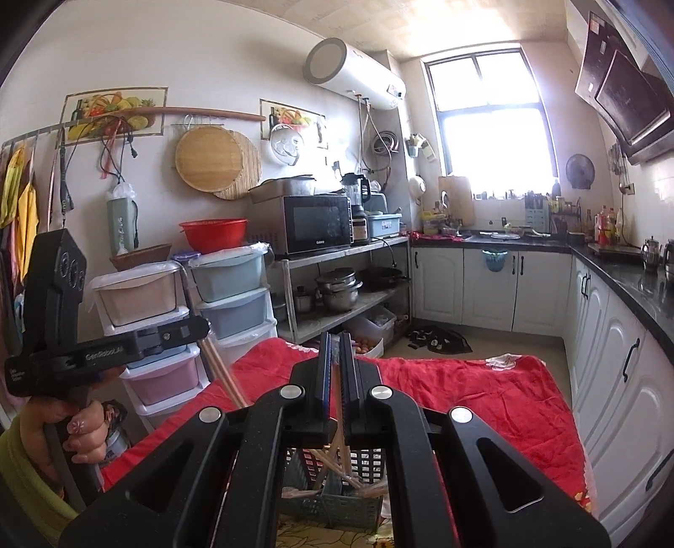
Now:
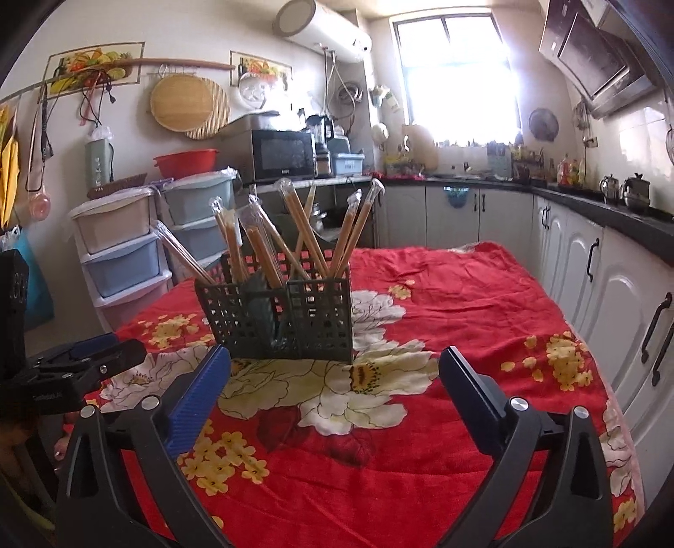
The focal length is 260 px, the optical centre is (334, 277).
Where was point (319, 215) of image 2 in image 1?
[354, 285]
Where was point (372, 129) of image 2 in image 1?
[409, 182]
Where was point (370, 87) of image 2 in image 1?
[405, 136]
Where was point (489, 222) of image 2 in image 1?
[526, 283]
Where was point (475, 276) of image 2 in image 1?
[510, 417]
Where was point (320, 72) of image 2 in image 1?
[354, 120]
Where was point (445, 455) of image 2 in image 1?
out of view
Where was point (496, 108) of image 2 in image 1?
[532, 156]
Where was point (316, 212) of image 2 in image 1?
[351, 282]
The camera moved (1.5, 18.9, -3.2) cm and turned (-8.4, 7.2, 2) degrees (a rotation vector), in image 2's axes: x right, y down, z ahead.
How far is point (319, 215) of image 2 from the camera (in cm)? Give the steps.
Match in image 1: (354, 285)
Lens distortion: small
Without the rotation = (354, 285) rotated by (8.4, -7.2, -2) degrees = (321, 247)
Parallax in y = 247 - 215 = 32 px
Pixels from centre = 247 - 277 = -30 px
Depth = (focal length * move down - pixels from centre * move ahead) / parallax = (260 * 18.9 - (-30) * (-3.2)) / 32 = (4914 - 96) / 32 = 4818 / 32 = 150.6 cm
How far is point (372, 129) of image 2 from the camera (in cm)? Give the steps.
Match in image 1: (409, 182)
Lens distortion: too large to triangulate
Depth ≈ 205.4 cm
